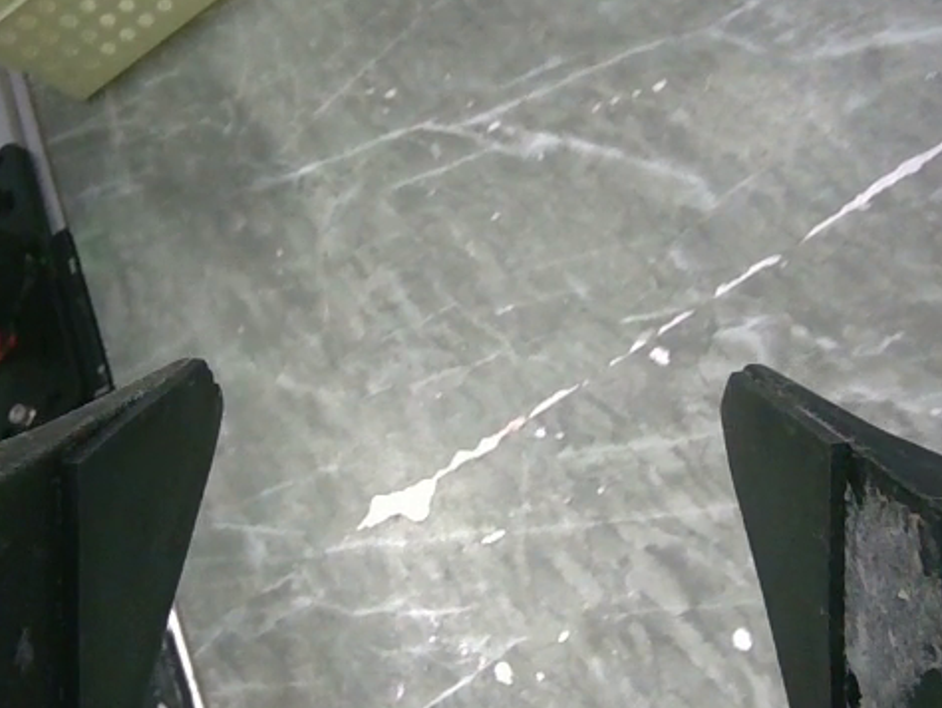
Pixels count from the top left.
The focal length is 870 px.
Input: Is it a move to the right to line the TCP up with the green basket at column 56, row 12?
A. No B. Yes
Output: A.
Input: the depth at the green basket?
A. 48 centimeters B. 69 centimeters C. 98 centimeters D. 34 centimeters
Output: A.
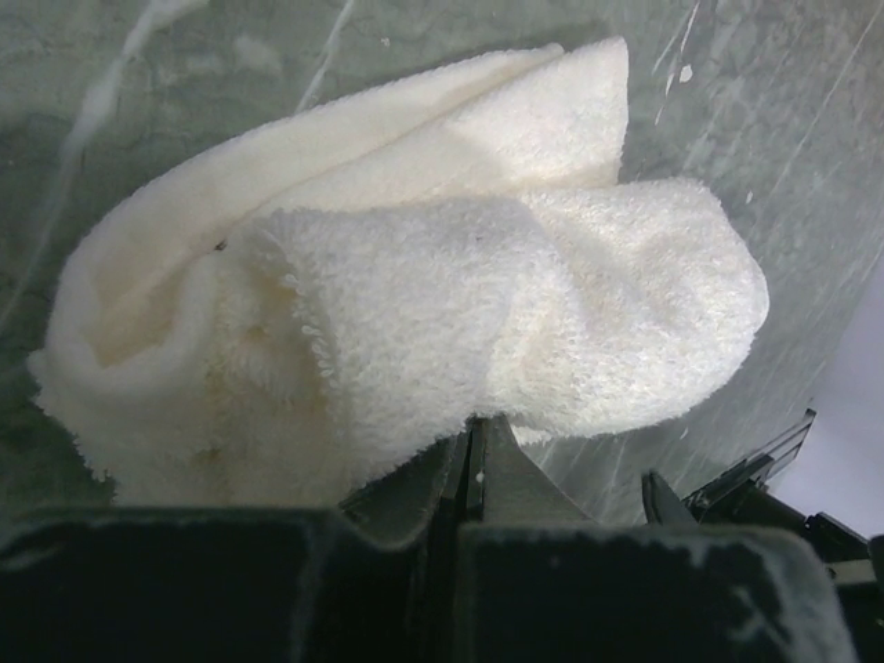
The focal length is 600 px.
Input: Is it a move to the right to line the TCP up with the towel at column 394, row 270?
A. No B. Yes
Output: A.
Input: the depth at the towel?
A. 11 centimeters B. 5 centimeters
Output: A.
